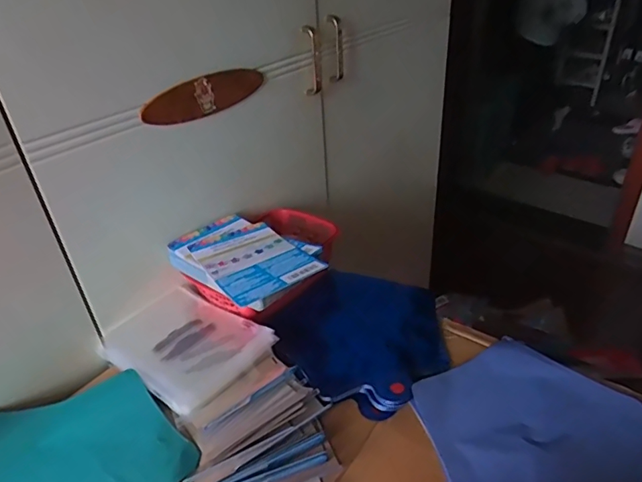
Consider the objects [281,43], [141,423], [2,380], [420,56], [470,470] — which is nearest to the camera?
[470,470]

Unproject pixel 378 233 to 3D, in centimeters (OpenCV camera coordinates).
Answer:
(15.7, -2.1, 133.3)

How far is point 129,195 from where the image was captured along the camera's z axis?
0.664 meters

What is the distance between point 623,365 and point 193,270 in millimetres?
794

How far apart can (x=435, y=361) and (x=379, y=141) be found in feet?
2.304

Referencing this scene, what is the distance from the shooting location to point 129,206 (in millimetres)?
666

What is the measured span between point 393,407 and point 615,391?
0.872 ft

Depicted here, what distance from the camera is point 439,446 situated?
500 millimetres

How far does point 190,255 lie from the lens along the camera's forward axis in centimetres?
65.9

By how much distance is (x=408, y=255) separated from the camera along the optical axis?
1.384 m

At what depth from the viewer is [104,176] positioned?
2.094 ft

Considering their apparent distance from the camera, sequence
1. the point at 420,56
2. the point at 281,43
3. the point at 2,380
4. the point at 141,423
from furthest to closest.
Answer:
the point at 420,56 → the point at 281,43 → the point at 2,380 → the point at 141,423

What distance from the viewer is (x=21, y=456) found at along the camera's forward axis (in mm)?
523

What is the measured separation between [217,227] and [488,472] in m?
0.471

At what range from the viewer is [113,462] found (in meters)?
0.501

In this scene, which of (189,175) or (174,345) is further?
(189,175)

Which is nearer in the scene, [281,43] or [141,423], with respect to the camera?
[141,423]

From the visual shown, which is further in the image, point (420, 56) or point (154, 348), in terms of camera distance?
point (420, 56)

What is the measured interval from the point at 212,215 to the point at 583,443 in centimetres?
56.1

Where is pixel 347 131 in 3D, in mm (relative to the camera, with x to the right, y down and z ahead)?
(63, -257, 1144)

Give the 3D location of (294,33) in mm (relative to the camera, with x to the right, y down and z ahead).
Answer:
(-40, -319, 754)

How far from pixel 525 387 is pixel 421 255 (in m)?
0.859

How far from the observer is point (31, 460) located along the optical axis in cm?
51.9
